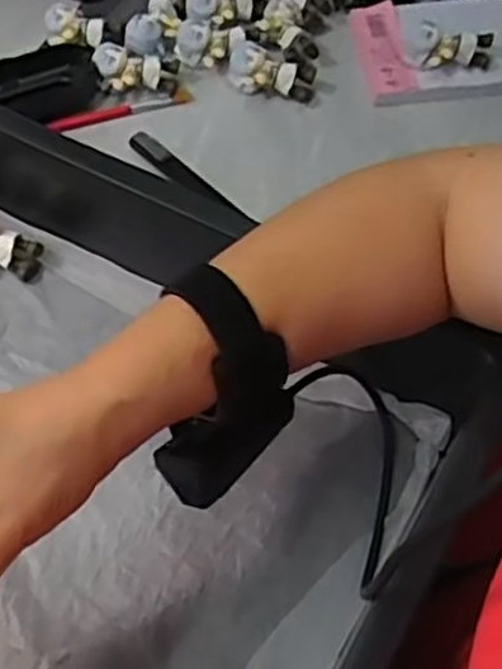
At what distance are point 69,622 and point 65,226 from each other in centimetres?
24.9

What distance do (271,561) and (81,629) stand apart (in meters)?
0.10

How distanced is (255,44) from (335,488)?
325 millimetres

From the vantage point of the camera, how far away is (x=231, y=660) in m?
0.38

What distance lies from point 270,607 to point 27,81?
1.356 feet

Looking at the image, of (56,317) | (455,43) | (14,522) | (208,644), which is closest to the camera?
(14,522)

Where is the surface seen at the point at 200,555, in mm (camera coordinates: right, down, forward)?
(-27, 118, 414)

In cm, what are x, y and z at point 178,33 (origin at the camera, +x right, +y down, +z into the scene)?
(-5.2, -21.7, 60.3)

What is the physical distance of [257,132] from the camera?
22.62 inches

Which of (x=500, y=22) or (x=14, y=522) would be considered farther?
(x=500, y=22)

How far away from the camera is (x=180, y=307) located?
0.34 metres

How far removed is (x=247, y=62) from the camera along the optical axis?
0.58 metres

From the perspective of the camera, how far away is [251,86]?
0.58 metres

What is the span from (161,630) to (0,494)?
0.17 m

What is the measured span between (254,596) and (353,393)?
0.13 m

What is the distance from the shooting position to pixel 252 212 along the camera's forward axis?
53.7 centimetres

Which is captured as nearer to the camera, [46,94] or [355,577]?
[355,577]

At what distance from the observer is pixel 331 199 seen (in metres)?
0.35

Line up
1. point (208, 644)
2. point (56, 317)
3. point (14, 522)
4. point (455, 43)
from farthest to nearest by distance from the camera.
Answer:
1. point (455, 43)
2. point (56, 317)
3. point (208, 644)
4. point (14, 522)

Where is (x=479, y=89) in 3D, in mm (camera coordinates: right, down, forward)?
(160, -170, 568)

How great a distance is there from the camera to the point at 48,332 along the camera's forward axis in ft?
1.62

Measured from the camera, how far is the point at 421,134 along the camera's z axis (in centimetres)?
57.5
